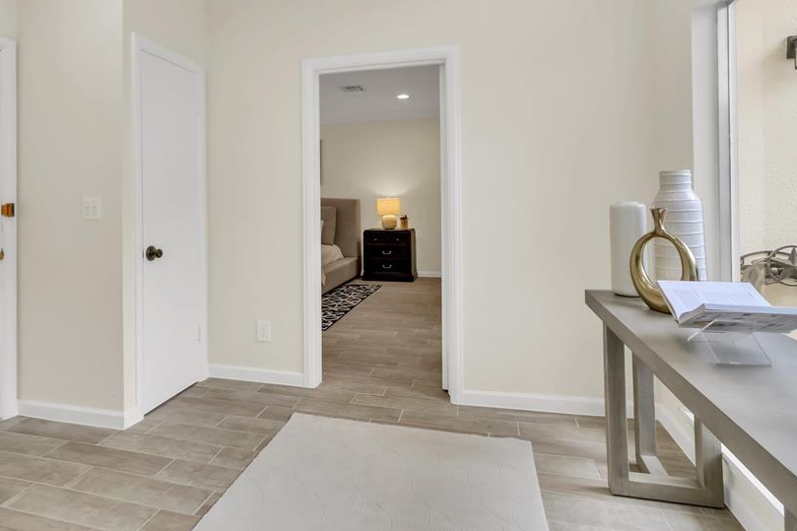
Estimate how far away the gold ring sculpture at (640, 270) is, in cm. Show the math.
Opposite edges: (663, 208), (664, 314)
Actual size ~ 35.0 cm
Size in the image = sqrt((664 - 663)**2 + (314 - 208)**2) = 106 px
Focal length ~ 490 px
Depth = focal length * actual size / size in the image = 490 * 35.0 / 106 = 161.8 cm
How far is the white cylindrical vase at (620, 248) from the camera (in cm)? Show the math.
Opposite edges: (628, 201), (628, 297)
Actual size ~ 35.8 cm
Size in the image = 297 - 201 = 96 px
Depth = focal length * actual size / size in the image = 490 * 35.8 / 96 = 182.7 cm
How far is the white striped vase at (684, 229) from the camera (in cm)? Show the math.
Opposite edges: (676, 170), (679, 279)
Actual size ~ 37.6 cm
Size in the image = sqrt((679 - 676)**2 + (279 - 170)**2) = 109 px
Depth = focal length * actual size / size in the image = 490 * 37.6 / 109 = 169.0 cm
